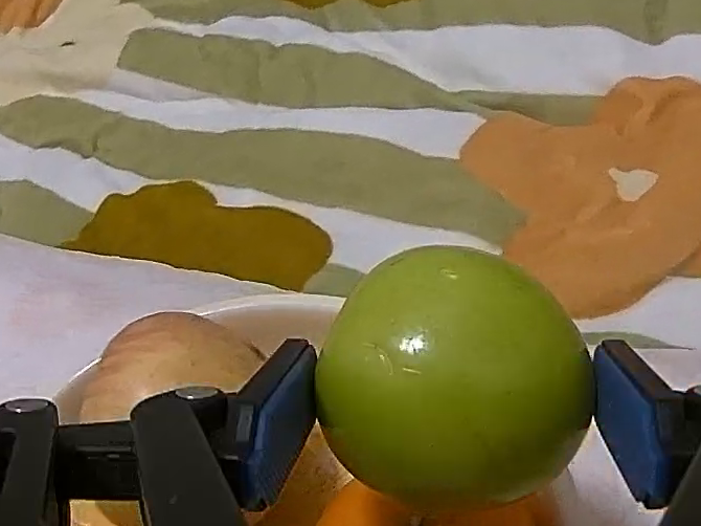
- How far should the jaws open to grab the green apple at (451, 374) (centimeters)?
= 4.8
